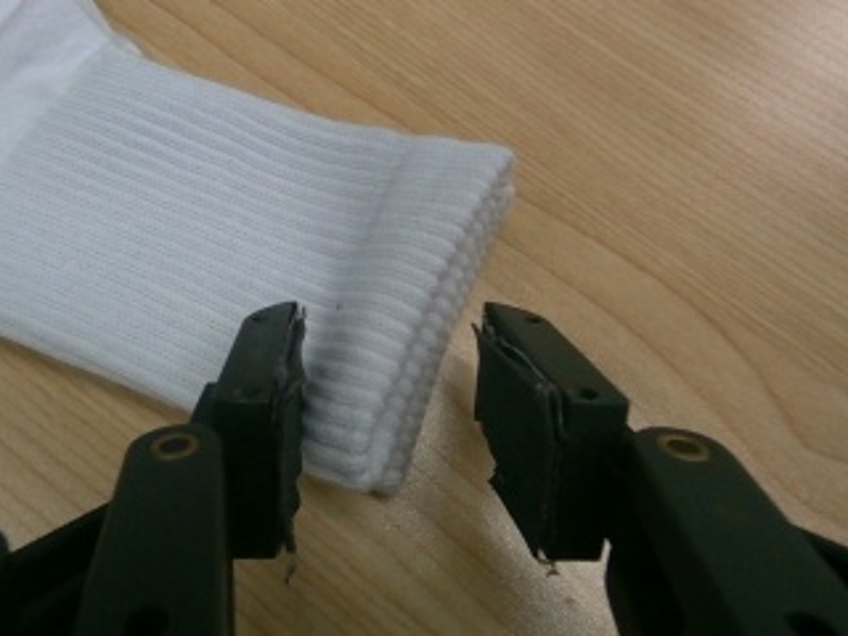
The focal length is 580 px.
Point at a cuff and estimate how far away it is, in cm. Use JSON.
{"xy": [377, 398], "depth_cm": 10.0}
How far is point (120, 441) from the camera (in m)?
0.12
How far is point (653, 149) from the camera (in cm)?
13.7
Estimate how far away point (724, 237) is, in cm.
12.9
